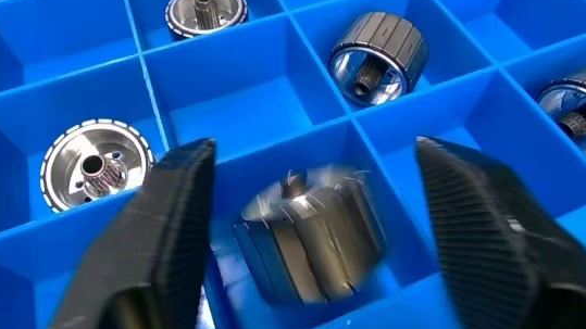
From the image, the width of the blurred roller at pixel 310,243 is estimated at 36 mm.
